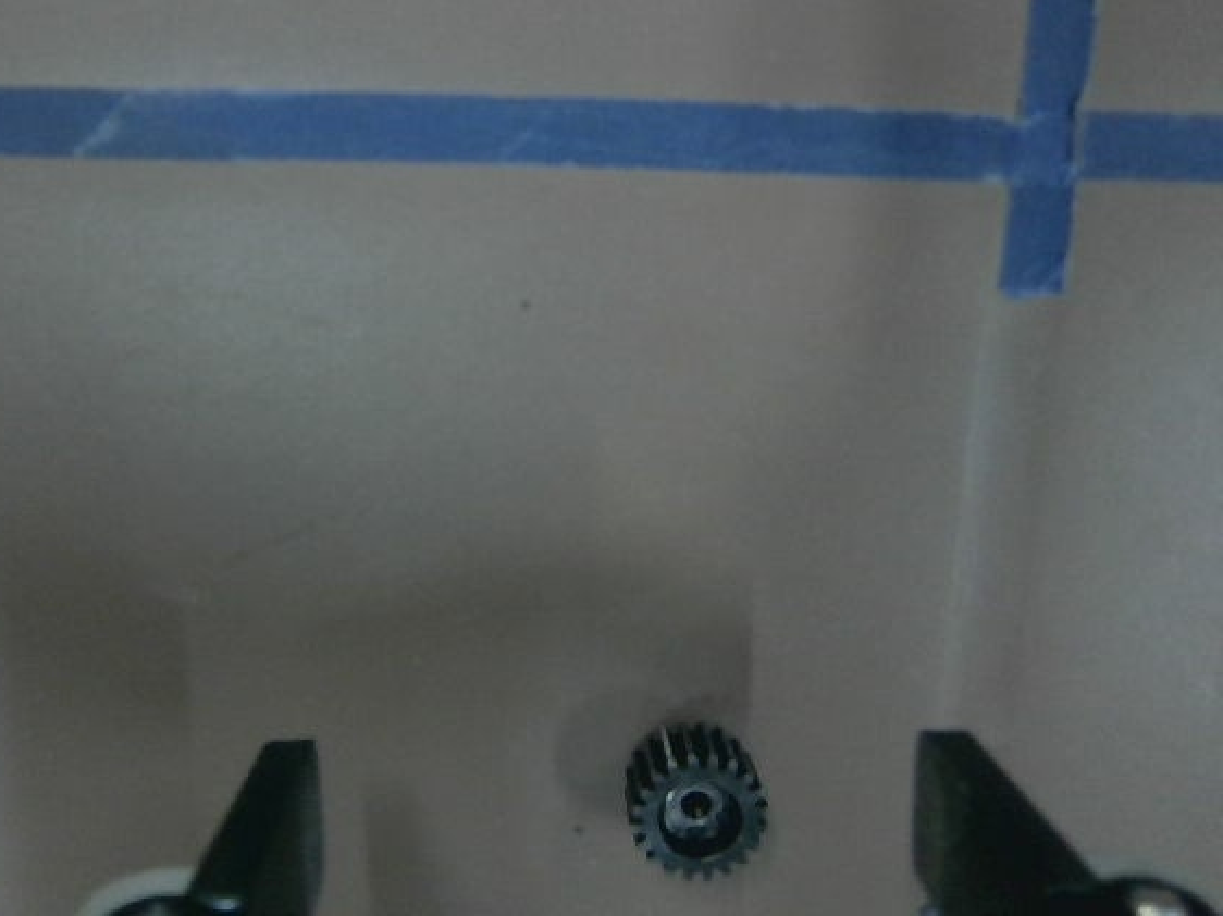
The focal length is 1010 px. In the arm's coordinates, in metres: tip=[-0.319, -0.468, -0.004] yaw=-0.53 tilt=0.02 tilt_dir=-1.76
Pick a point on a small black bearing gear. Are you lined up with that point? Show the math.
Small black bearing gear: pixel (697, 808)
Where the gripper would land: (607, 739)
Gap right in the image ≈ 0.014 m
Gap up in the image ≈ -0.010 m
Image right, in the arm's axes = (cos(yaw), sin(yaw)) = (cos(-0.53), sin(-0.53)) = (0.863, -0.506)
Image up, in the arm's axes = (-sin(yaw), cos(yaw)) = (0.506, 0.863)
Move = gap right × image right + gap up × image up = 0.014 × (0.863, -0.506) + (-0.010) × (0.506, 0.863) = (0.007, -0.016) m
Goal = tip + move = (-0.319, -0.468) + (0.007, -0.016) = (-0.312, -0.484) m
Length of the move = √(0.007² + (-0.016)²) = 0.017 m
Lined up (within 0.02 m)? 0.017 < 0.02, so yes
